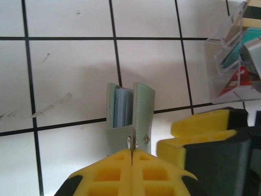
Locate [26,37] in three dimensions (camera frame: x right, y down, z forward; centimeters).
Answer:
(-11.4, -6.8, 17.6)

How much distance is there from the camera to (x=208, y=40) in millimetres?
242

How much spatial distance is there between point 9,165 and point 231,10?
37.9 centimetres

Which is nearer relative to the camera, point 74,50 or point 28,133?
point 28,133

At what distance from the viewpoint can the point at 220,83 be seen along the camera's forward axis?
0.226 metres

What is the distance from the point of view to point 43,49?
18.0 cm

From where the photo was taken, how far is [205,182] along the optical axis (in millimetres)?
104

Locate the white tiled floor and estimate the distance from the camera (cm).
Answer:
(73,61), 18.8 cm

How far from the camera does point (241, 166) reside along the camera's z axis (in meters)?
0.093

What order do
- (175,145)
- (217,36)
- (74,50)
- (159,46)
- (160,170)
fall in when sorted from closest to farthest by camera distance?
(160,170) → (175,145) → (74,50) → (159,46) → (217,36)

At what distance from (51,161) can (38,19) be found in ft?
0.519

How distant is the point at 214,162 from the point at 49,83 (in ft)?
0.564

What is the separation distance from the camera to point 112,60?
0.201m

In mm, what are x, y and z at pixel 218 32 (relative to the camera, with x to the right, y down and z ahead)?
(139, -106, 252)

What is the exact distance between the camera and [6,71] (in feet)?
0.550

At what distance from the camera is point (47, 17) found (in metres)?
0.184

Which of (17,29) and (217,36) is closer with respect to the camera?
(17,29)

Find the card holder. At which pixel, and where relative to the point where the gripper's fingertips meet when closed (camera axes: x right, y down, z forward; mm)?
[142, 105], offset (10, -28, 48)

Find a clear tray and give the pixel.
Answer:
(220, 88)

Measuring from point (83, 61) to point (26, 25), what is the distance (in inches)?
2.82
